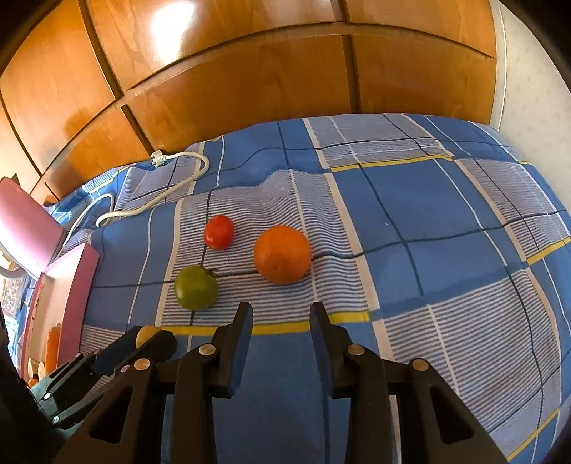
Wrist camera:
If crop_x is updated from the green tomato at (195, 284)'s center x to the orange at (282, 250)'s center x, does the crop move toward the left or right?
right
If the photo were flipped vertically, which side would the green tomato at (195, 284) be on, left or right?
left
